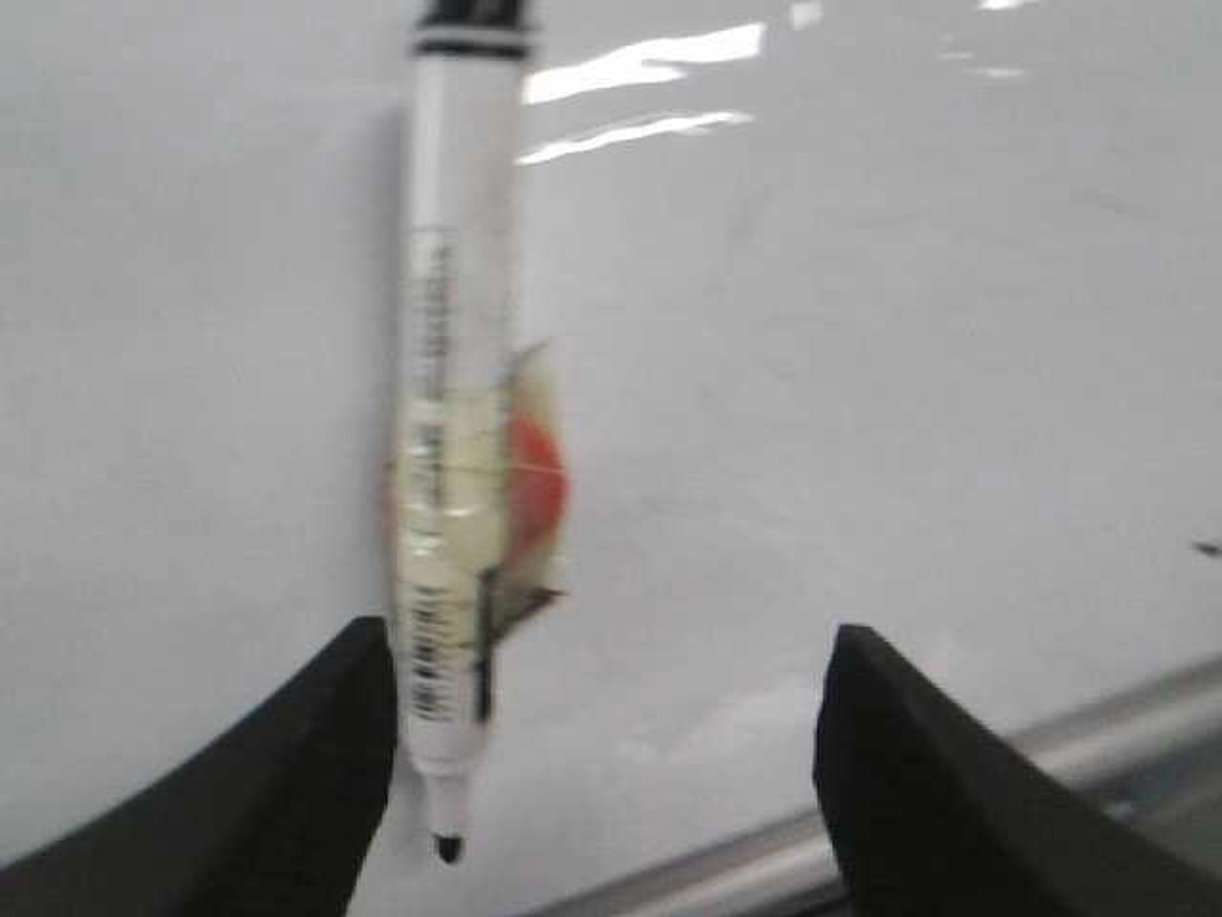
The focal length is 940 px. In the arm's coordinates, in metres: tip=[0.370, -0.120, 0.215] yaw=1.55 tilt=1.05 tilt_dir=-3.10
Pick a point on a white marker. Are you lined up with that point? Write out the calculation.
White marker: at (468, 48)
Spot straight below the gripper: (639, 908)
Offset right in the picture ~ -0.019 m
Offset up in the picture ~ 0.075 m
Picture right, in the arm's axes = (cos(yaw), sin(yaw)) = (cos(1.55), sin(1.55)) = (0.021, 1.000)
Picture up, in the arm's axes = (-sin(yaw), cos(yaw)) = (-1.000, 0.021)
Move = offset right * picture right + offset up * picture up = -0.019 * (0.021, 1.000) + 0.075 * (-1.000, 0.021) = (-0.075, -0.017) m
Goal = tip + move = (0.370, -0.120) + (-0.075, -0.017) = (0.295, -0.137) m
Distance to move = sqrt((-0.075)**2 + (-0.017)**2) = 0.077 m
Lined up (within 0.02 m)? 0.077 >= 0.02, so no
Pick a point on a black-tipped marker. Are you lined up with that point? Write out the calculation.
Black-tipped marker: at (447, 845)
Spot straight below the gripper: (639, 908)
Offset right in the picture ~ -0.034 m
Offset up in the picture ~ 0.001 m
Picture right, in the arm's axes = (cos(yaw), sin(yaw)) = (cos(1.55), sin(1.55)) = (0.021, 1.000)
Picture up, in the arm's axes = (-sin(yaw), cos(yaw)) = (-1.000, 0.021)
Move = offset right * picture right + offset up * picture up = -0.034 * (0.021, 1.000) + 0.001 * (-1.000, 0.021) = (-0.002, -0.034) m
Goal = tip + move = (0.370, -0.120) + (-0.002, -0.034) = (0.368, -0.154) m
Distance to move = sqrt((-0.002)**2 + (-0.034)**2) = 0.034 m
Lined up (within 0.02 m)? 0.034 >= 0.02, so no
